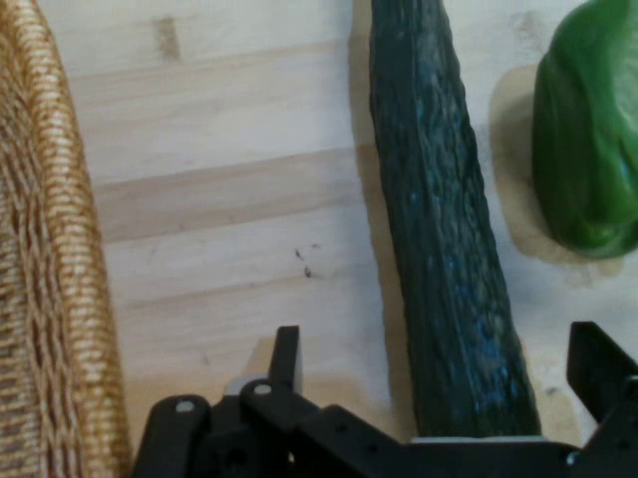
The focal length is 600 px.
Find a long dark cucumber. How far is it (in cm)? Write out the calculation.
Location: (439, 218)
Edges: (390, 230), (487, 210)
Size in the image = sqrt((487 - 390)^2 + (230 - 210)^2) = 99 px
Real size: about 3.3 cm
Distance from the camera = focal length * real size / size in the image = 600 * 3.3 / 99 = 20.0 cm
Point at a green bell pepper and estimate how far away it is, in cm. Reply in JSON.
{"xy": [587, 149], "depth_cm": 19.0}
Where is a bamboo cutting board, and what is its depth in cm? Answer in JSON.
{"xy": [229, 200], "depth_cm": 23.3}
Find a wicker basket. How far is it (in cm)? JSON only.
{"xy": [39, 249], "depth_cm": 21.7}
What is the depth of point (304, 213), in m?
0.232
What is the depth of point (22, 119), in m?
0.227
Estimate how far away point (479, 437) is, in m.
0.179
